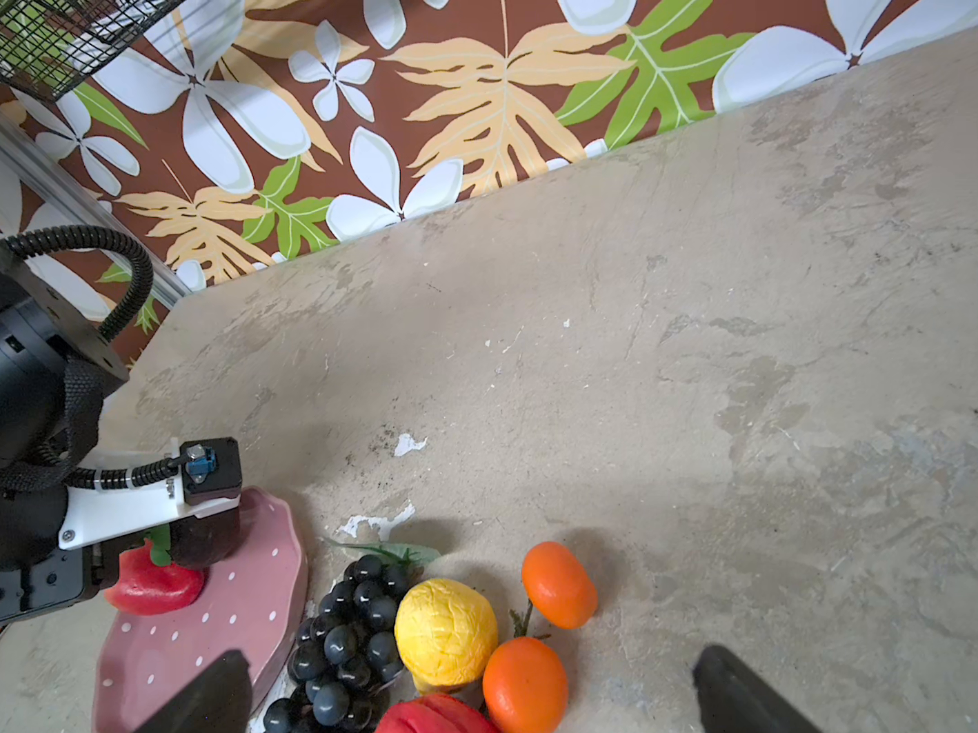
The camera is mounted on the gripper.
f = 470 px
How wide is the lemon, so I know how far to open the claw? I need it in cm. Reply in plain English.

roughly 5.3 cm

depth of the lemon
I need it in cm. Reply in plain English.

Its depth is about 24.5 cm.

